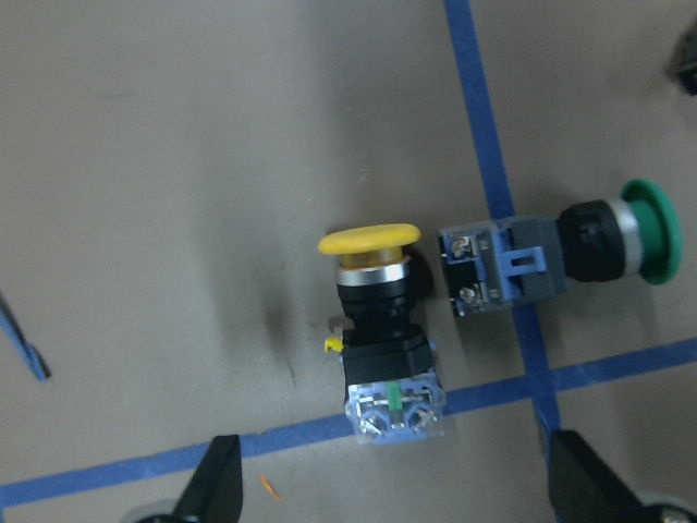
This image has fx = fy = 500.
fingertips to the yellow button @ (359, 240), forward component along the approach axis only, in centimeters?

2.1 cm.

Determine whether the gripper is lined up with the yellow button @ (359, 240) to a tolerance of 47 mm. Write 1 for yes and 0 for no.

0

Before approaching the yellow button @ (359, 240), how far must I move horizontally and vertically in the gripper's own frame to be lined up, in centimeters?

Left by 1.0 cm; up by 6.4 cm.

